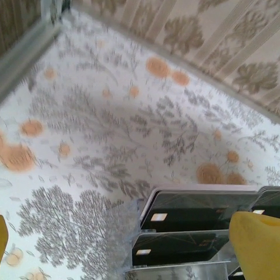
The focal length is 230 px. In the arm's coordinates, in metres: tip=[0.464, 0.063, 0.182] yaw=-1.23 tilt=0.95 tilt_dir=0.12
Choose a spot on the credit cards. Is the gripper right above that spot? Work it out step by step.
Credit cards: pixel (200, 212)
Spot straight below the gripper: (74, 241)
Error right in the picture ≈ 0.083 m
Error up in the picture ≈ 0.016 m
Picture right, in the arm's axes = (cos(yaw), sin(yaw)) = (cos(-1.23), sin(-1.23)) = (0.334, -0.942)
Picture up, in the arm's axes = (-sin(yaw), cos(yaw)) = (0.942, 0.334)
Move = error right · picture right + error up · picture up = 0.083 · (0.334, -0.942) + 0.016 · (0.942, 0.334) = (0.043, -0.073) m
Target = tip + move = (0.464, 0.063) + (0.043, -0.073) = (0.507, -0.010) m
Length of the move = √(0.043² + (-0.073)²) = 0.085 m
Lined up (within 0.02 m)? 0.085 ≥ 0.02, so no
